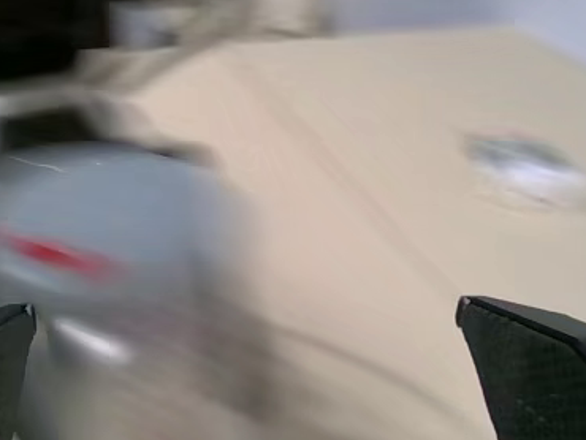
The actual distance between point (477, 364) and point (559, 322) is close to 1.9 cm.
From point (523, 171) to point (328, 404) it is 27.8 cm.
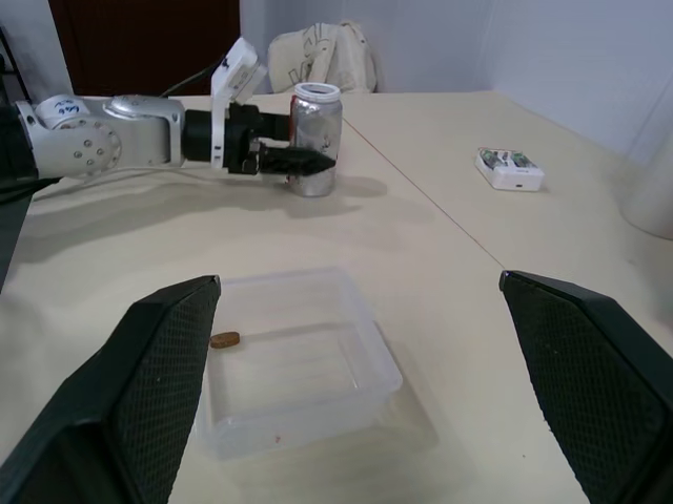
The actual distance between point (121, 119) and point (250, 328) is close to 21.3 cm.
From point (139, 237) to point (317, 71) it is 107.5 cm.
